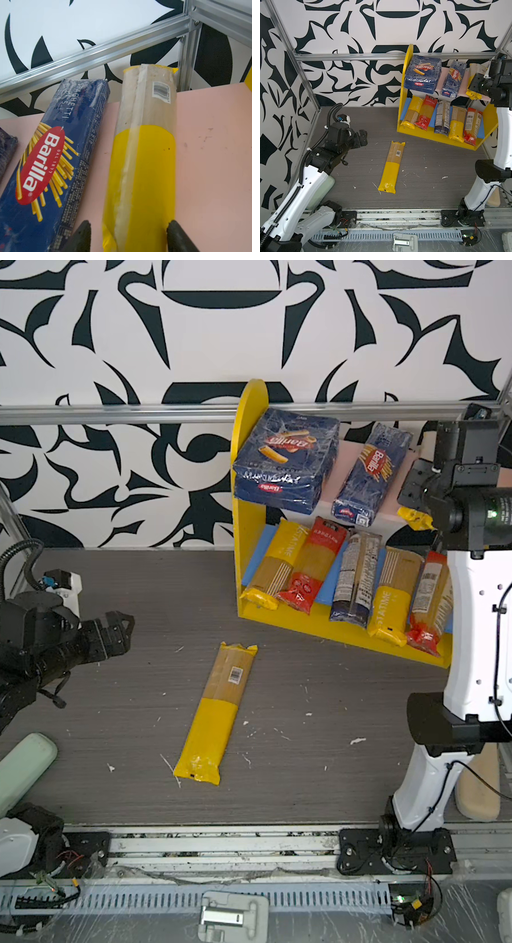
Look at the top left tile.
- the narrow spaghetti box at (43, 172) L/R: left
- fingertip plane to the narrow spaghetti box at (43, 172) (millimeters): 62
